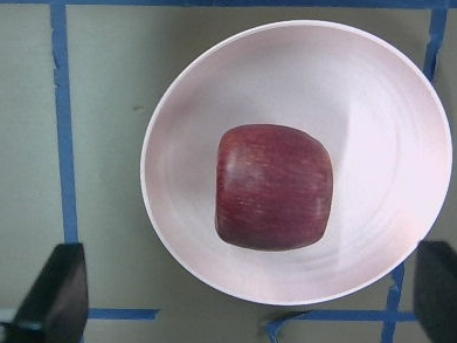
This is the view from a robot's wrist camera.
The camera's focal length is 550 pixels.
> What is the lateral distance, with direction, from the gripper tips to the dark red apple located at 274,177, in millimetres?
20 mm right.
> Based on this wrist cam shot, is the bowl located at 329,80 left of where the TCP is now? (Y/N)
N.
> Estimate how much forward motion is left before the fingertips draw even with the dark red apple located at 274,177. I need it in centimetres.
13.6 cm.
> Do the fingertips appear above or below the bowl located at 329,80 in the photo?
Below.
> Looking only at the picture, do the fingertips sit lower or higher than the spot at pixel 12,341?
Higher.
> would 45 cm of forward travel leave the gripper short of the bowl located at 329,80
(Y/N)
N.
